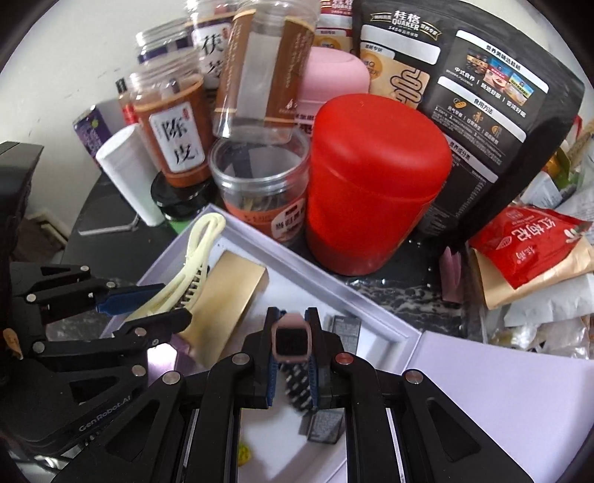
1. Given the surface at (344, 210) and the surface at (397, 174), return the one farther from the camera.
the surface at (344, 210)
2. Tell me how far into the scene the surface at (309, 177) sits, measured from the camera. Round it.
7 in
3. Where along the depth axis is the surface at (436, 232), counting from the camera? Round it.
9 in
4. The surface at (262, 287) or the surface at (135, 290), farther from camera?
the surface at (262, 287)
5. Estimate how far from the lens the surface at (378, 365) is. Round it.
7 in
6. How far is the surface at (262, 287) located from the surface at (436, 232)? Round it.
8 in
